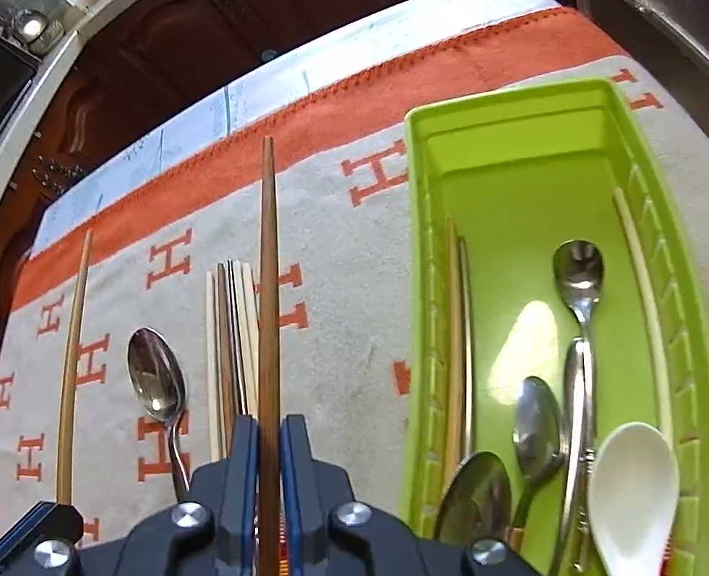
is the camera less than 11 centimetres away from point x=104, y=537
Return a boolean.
False

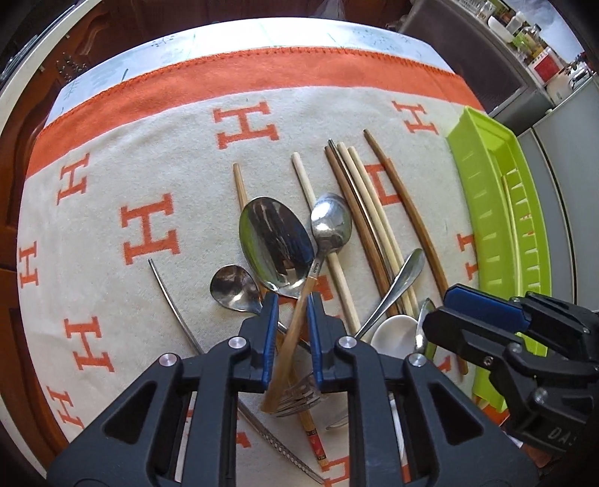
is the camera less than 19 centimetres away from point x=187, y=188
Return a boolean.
True

